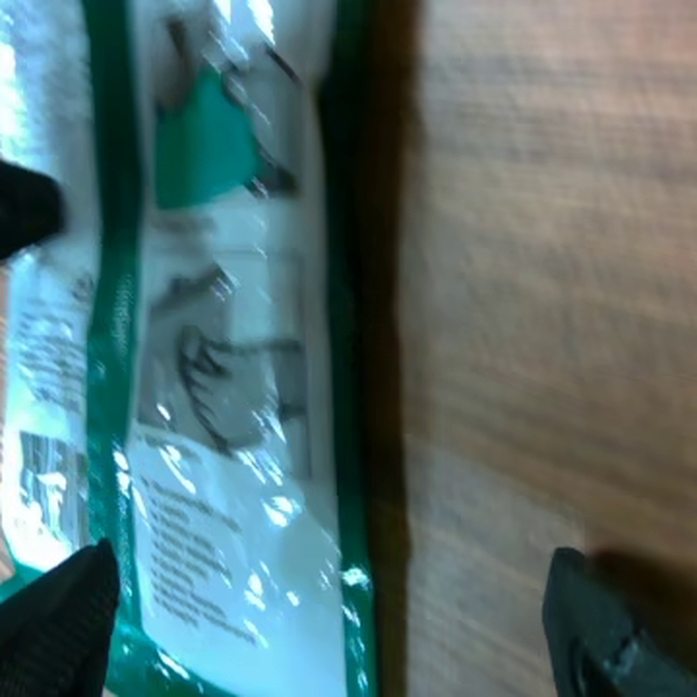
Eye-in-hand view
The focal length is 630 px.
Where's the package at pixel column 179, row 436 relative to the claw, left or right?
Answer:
left
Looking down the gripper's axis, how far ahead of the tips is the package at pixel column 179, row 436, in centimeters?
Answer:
3.7 cm
